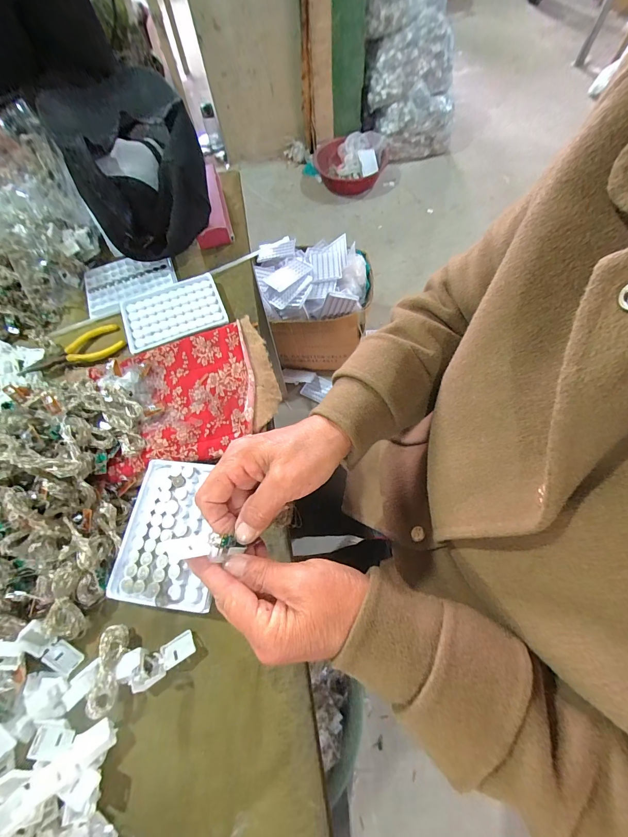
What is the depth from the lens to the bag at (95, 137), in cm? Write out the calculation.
Edge pixels: (92, 81), (181, 253)
Real span across the line of sight ~ 28.0 cm
Span in pixels = sqrt((181 - 92)**2 + (253 - 81)**2) = 194 px
Focal length ~ 330 px
Distance = focal length * real span / span in pixels = 330 * 28.0 / 194 = 47.6 cm
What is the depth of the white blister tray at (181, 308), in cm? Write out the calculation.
Edge pixels: (124, 330), (221, 298)
Real span across the line of sight ~ 13.7 cm
Span in pixels = sqrt((221 - 124)**2 + (330 - 298)**2) = 102 px
Distance = focal length * real span / span in pixels = 330 * 13.7 / 102 = 44.3 cm
